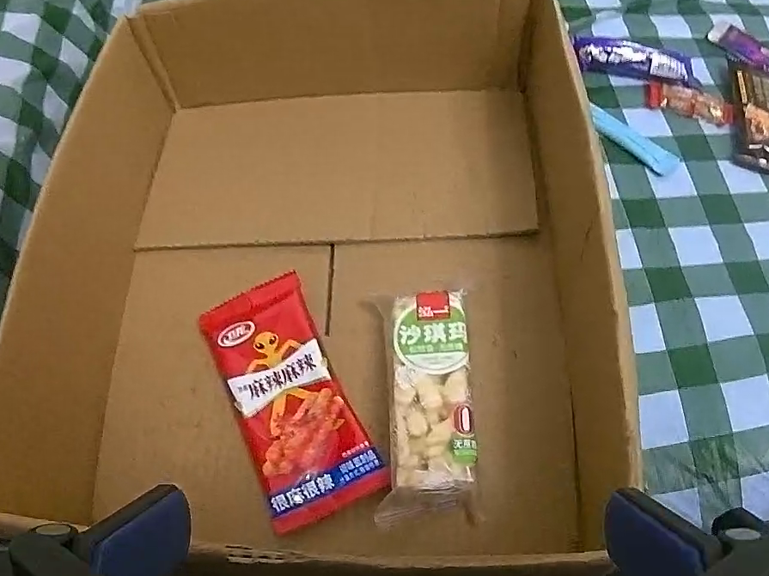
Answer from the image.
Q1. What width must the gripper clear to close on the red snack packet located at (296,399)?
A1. 2.3 inches

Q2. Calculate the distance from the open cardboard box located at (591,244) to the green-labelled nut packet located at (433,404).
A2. 4.2 inches

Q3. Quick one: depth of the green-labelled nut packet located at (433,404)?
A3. 12.1 inches

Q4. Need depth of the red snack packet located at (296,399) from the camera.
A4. 13.1 inches

